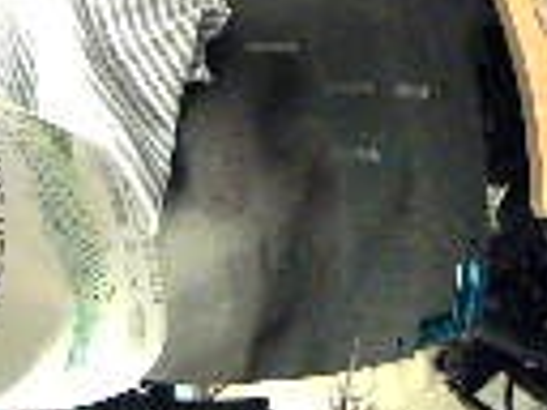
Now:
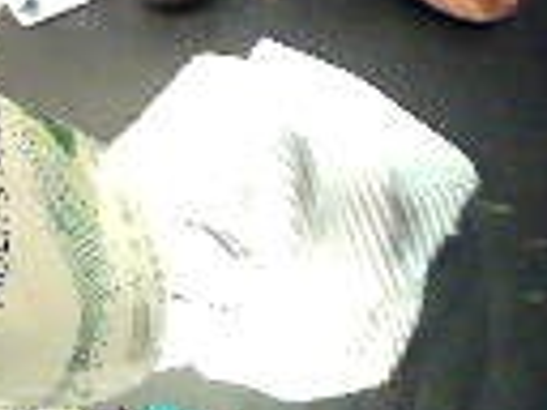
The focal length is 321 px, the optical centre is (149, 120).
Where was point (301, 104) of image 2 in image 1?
out of view
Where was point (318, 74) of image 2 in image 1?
out of view
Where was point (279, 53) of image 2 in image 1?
out of view
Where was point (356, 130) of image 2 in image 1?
out of view
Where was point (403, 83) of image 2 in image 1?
out of view
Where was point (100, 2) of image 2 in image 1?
out of view
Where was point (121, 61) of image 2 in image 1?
out of view
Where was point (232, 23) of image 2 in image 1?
out of view
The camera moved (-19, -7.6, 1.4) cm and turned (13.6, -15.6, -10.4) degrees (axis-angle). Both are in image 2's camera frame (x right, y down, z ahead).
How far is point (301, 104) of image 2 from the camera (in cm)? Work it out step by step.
Match in image 1: out of view, so can't triangulate
Estimated depth ~ 32.4 cm
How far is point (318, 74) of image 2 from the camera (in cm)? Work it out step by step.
Match in image 1: out of view, so can't triangulate
Estimated depth ~ 36.4 cm
